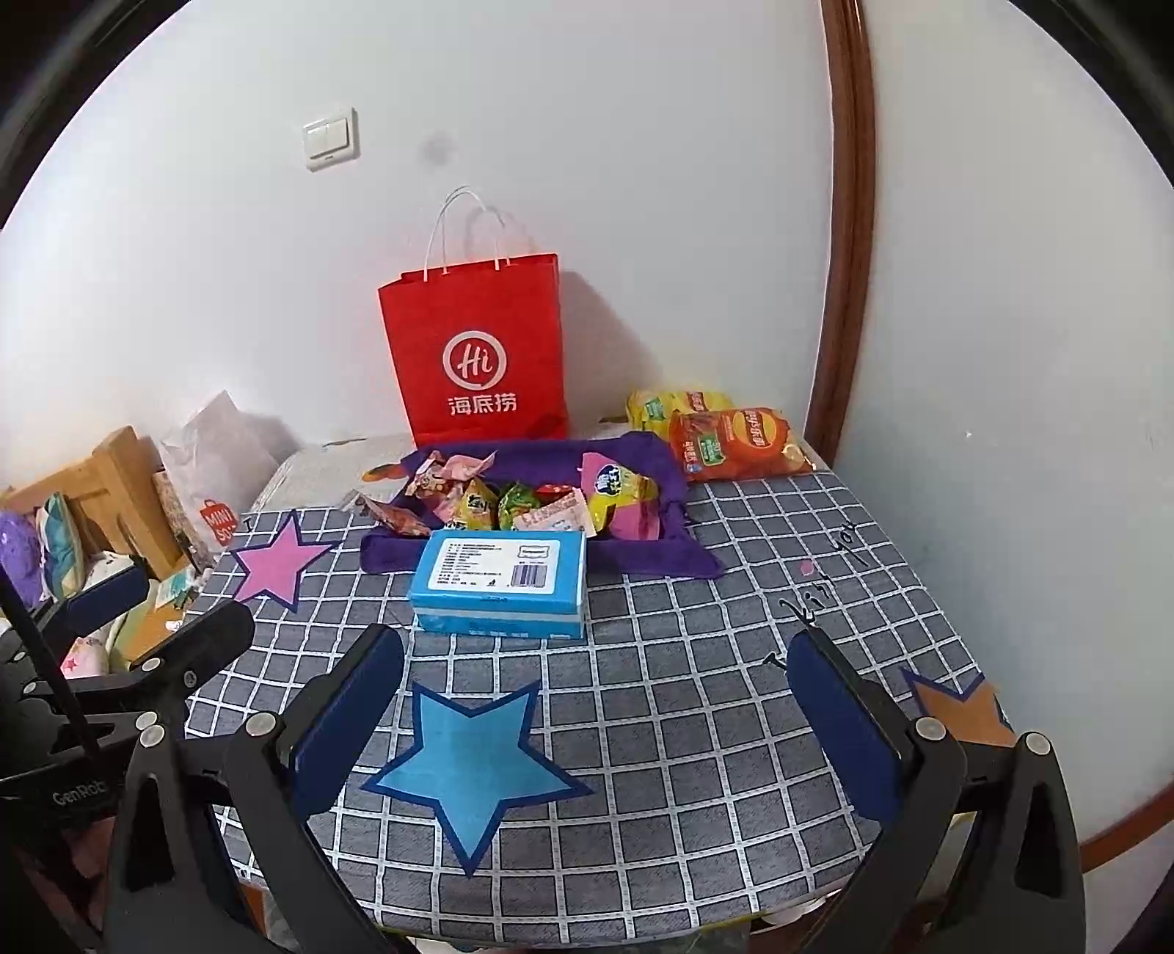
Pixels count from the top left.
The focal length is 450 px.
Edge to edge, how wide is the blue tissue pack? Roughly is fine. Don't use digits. Ninety-six millimetres
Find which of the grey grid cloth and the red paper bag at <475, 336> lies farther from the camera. The red paper bag
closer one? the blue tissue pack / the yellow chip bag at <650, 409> The blue tissue pack
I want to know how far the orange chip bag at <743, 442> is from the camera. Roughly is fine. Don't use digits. Five hundred sixty-nine millimetres
